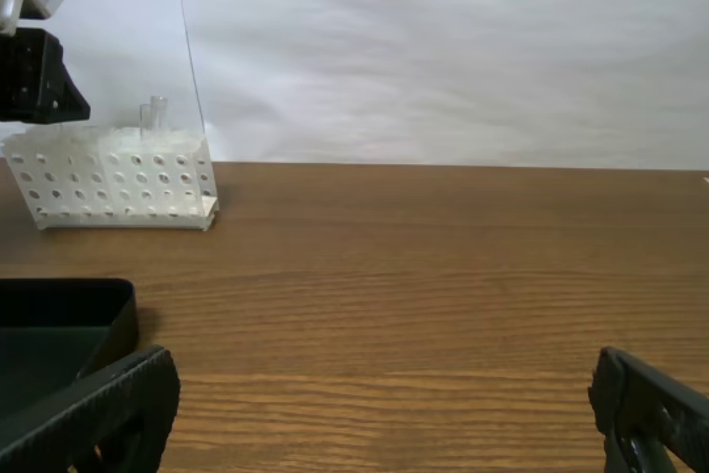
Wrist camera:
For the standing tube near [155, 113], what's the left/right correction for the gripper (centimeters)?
Left 23.4 centimeters.
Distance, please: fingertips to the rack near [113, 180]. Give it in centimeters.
About 43.8 centimeters.
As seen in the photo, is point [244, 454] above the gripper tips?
No.
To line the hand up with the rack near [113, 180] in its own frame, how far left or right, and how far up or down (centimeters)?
Left 27.8 centimeters; down 7.7 centimeters.
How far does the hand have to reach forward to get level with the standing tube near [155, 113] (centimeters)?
About 36.0 centimeters.
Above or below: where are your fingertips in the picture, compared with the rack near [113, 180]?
Below.
